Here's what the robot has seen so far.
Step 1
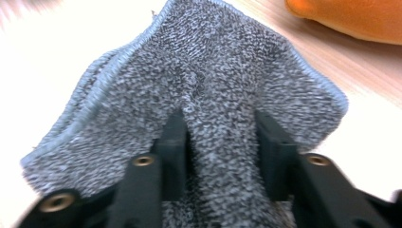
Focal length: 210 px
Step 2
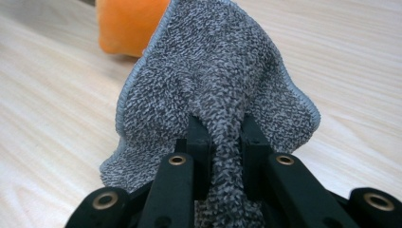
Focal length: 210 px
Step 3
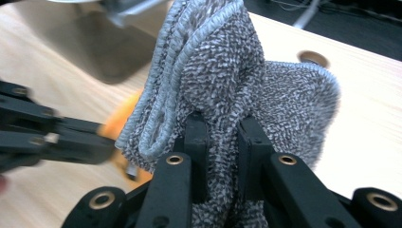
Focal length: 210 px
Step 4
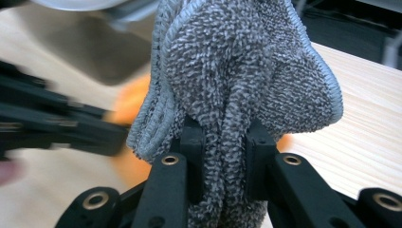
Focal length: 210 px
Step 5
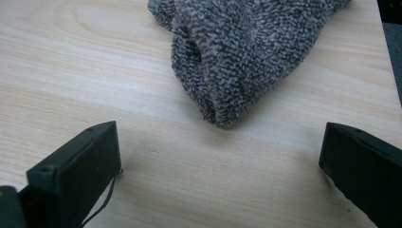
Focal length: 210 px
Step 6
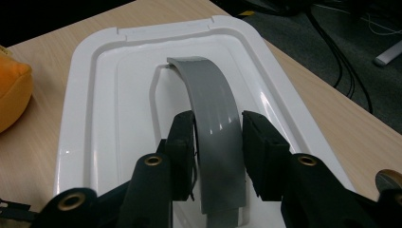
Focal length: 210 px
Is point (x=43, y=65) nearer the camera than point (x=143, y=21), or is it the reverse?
point (x=43, y=65)
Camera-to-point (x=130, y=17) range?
41.7 cm
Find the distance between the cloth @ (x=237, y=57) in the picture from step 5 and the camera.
8.1 cm
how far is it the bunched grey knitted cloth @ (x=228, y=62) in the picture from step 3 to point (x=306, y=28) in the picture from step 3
182.6 cm
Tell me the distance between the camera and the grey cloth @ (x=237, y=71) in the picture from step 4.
8.3 cm
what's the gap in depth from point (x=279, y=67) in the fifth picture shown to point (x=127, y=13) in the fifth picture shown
5.6 cm
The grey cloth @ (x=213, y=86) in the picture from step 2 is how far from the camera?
9.1 cm
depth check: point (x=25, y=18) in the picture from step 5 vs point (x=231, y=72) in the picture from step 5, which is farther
point (x=25, y=18) in the picture from step 5
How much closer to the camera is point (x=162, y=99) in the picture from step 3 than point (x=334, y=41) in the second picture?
15.5 cm
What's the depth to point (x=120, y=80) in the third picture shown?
28.3 cm
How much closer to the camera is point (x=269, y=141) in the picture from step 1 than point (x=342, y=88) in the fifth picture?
4.4 cm
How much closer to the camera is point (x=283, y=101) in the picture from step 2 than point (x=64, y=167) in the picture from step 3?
10.1 cm
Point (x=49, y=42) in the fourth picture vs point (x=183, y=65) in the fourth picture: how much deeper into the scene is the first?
27.6 cm
